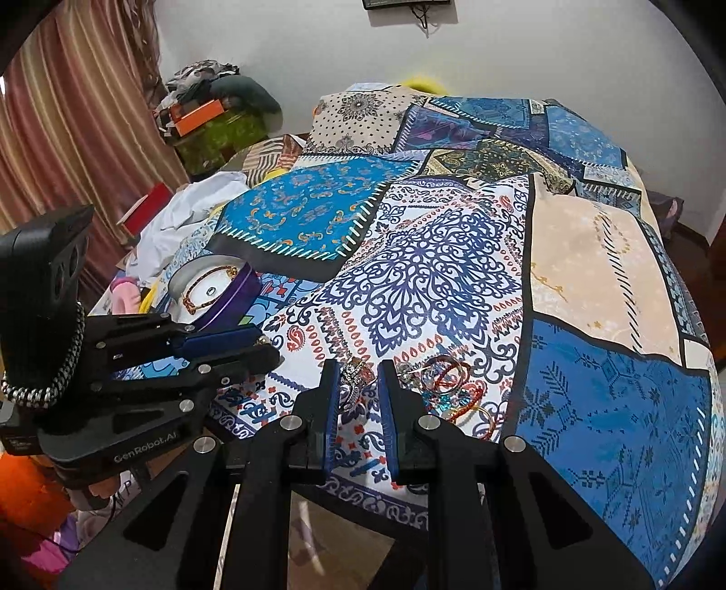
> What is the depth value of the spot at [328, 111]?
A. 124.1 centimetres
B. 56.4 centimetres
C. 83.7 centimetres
B
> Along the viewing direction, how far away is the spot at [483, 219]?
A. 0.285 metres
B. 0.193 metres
B
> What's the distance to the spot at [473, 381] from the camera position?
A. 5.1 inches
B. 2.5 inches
A
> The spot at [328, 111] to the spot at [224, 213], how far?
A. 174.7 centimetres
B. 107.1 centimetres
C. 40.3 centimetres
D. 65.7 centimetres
C
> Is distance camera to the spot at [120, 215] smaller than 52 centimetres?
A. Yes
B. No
B
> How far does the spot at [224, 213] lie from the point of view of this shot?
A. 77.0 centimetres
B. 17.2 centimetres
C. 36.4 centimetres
C
